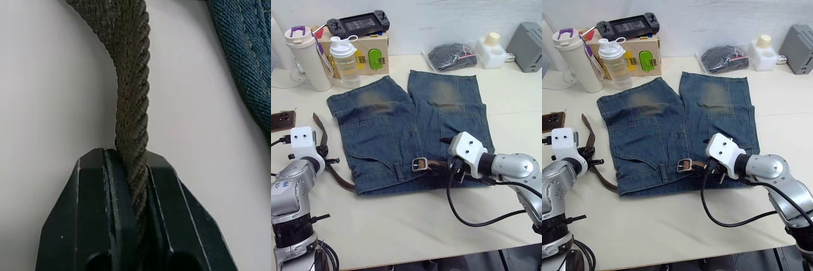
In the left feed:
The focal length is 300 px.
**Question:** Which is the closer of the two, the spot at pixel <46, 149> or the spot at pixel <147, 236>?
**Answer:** The spot at pixel <147, 236>

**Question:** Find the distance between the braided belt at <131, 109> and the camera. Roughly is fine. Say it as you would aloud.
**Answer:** Eight centimetres

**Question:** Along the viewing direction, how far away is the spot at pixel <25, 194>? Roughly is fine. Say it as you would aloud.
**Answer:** Nine centimetres

